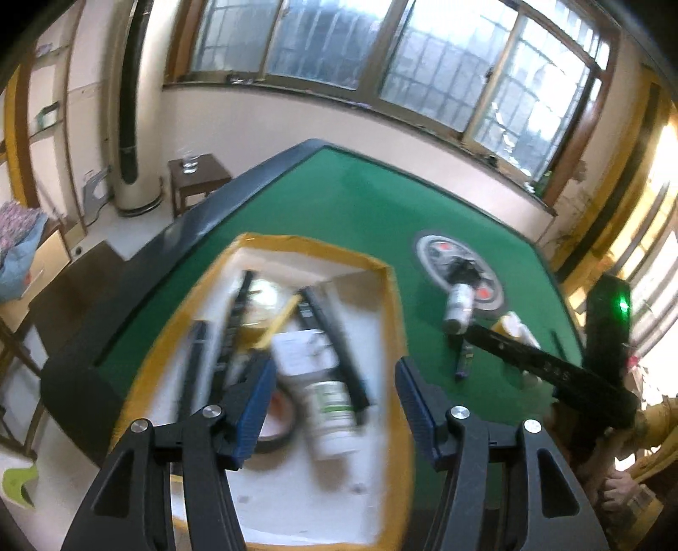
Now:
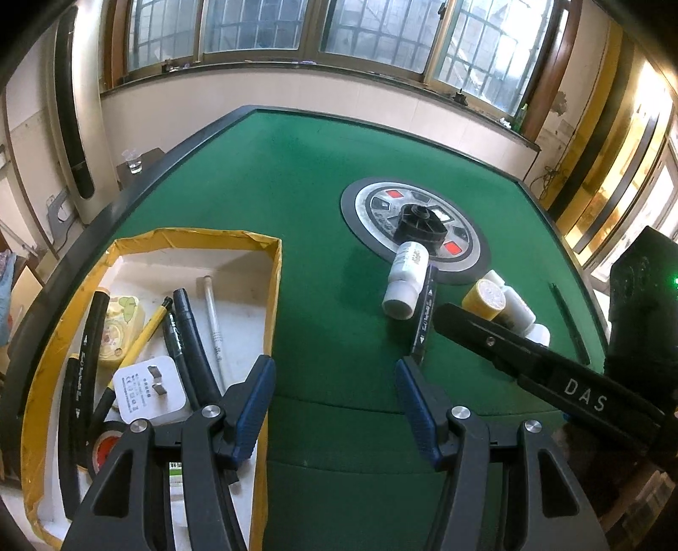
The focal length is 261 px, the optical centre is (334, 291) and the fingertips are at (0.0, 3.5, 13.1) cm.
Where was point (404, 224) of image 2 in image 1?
[455, 270]
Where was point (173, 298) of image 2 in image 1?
[306, 291]
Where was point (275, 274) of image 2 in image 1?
[390, 290]
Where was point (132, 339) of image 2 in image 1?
[273, 315]
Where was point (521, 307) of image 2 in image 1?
[530, 338]
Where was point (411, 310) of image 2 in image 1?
[462, 328]
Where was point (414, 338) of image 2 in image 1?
[461, 348]
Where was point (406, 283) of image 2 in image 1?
[460, 309]
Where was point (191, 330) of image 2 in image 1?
[327, 318]
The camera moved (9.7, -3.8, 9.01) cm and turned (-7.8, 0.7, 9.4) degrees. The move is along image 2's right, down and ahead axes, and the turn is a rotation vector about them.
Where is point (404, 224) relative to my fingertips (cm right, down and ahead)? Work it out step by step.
Same point in image 1: (455, 270)
Lens distortion: too large to triangulate
Depth by eye: about 28.6 cm
Right of the camera: about 8.0 cm
Down from the camera: about -7.7 cm
From the fingertips = (right, down, depth) - fingertips = (8.0, -7.7, 28.6) - (0.0, 3.5, 13.1) = (8.0, -11.2, 15.5) cm
Would closing now pinch that exact spot? no
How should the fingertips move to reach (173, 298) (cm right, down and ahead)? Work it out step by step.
Same point in image 1: (306, 291)
Lens distortion: too large to triangulate
Depth by eye: about 19.1 cm
Right of the camera: about -13.7 cm
Down from the camera: about 0.6 cm
From the fingertips = (right, down, depth) - fingertips = (-13.7, 0.6, 19.1) - (0.0, 3.5, 13.1) = (-13.7, -2.9, 6.0) cm
Would closing now pinch that exact spot? no
